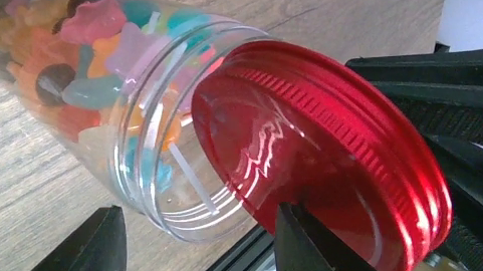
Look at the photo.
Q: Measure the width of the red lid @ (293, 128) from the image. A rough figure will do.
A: 6 centimeters wide.
